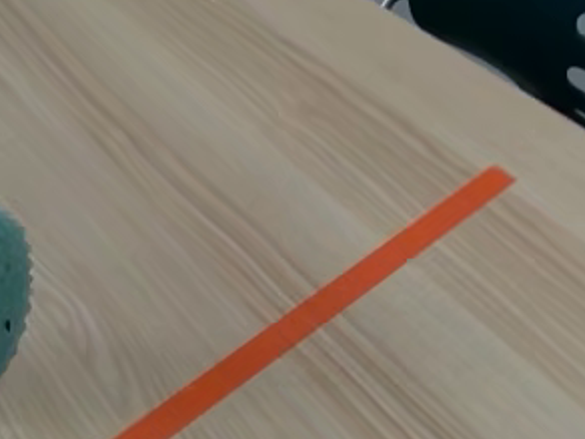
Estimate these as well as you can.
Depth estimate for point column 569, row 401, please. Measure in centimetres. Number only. 36.4
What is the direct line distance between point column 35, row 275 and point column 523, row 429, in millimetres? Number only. 309
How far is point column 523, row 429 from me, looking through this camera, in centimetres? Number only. 36.0
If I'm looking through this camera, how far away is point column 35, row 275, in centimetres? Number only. 50.7
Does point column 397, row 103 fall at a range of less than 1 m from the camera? Yes
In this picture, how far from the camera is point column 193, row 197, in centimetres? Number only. 51.0
